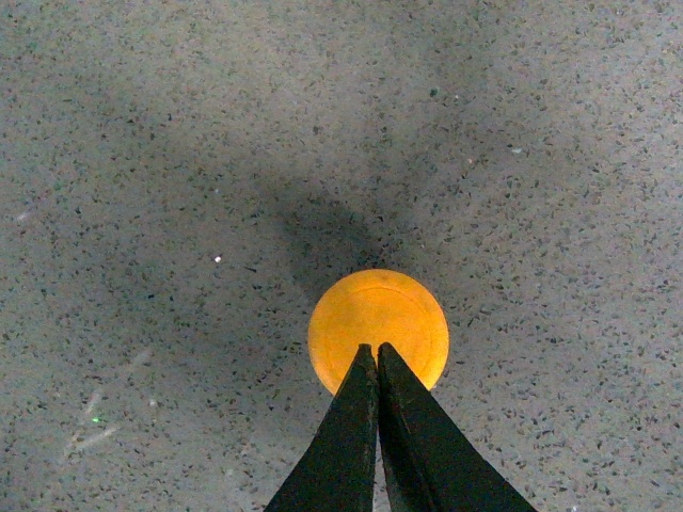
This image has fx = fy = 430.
depth of pixel (x=384, y=262) (cm) = 18.9
distance from camera to pixel (x=655, y=141) (cm) = 18.6
sensor-to-pixel (x=65, y=137) distance (cm) = 20.5
Distance (pixel (x=655, y=141), pixel (x=202, y=425)) (cm) = 23.6
pixel (x=286, y=210) to pixel (x=65, y=137) dist (cm) = 11.6
